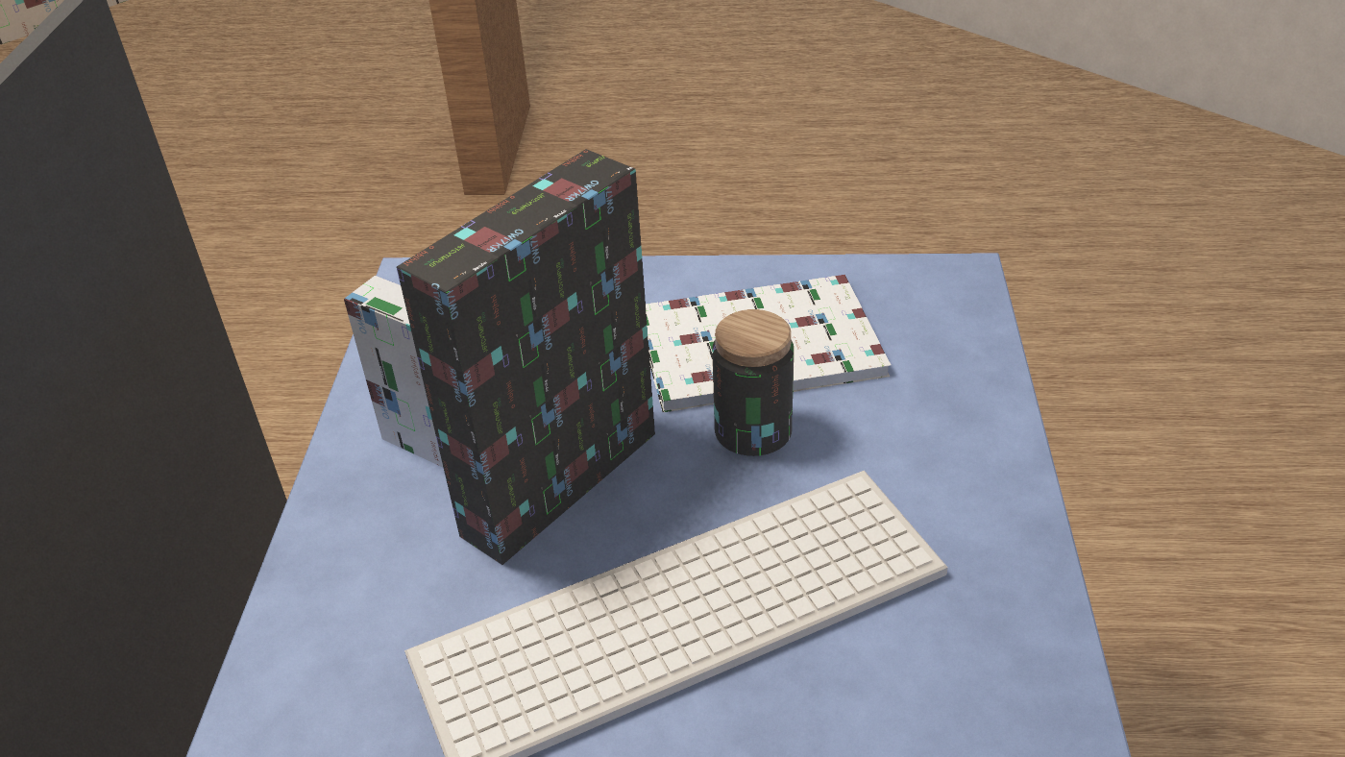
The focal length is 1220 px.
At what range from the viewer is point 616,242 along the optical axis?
3.305 feet

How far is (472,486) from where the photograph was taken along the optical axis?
1017mm

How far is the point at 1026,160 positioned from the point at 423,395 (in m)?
2.452

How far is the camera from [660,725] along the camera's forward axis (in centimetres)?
93.6

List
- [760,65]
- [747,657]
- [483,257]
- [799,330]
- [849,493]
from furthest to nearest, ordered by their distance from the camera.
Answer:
1. [760,65]
2. [799,330]
3. [849,493]
4. [747,657]
5. [483,257]

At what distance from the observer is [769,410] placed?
3.643 feet

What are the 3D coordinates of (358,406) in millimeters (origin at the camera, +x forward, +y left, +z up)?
(1232, 316, -29)

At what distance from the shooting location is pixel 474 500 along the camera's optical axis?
1.029 m

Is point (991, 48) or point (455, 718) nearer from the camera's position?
point (455, 718)

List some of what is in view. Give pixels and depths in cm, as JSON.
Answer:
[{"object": "keyboard", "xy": [668, 621], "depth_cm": 99.0}, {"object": "book", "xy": [811, 315], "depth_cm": 128.7}]

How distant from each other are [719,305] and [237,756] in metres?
0.649

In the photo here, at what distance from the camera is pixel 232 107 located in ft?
11.851

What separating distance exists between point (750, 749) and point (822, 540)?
0.204 meters

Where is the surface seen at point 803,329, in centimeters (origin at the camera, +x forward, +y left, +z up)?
(126.9, -13.6, 5.0)

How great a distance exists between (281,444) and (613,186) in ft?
5.631

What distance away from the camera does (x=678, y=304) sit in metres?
1.312

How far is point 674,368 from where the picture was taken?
4.040ft

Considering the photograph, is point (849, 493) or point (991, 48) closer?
point (849, 493)
